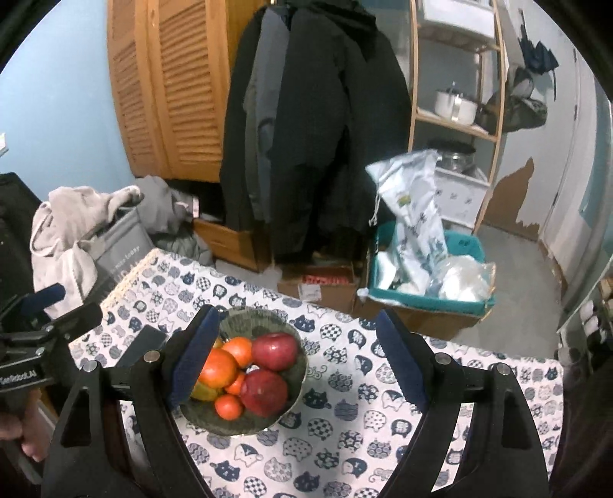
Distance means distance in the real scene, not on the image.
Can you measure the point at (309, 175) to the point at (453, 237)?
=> Close to 50 centimetres.
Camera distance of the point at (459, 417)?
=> I'd estimate 26 centimetres.
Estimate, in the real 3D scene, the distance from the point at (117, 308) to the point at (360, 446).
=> Around 60 centimetres.
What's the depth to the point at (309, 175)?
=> 53 centimetres.
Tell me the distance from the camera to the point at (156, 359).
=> Maybe 7 centimetres.
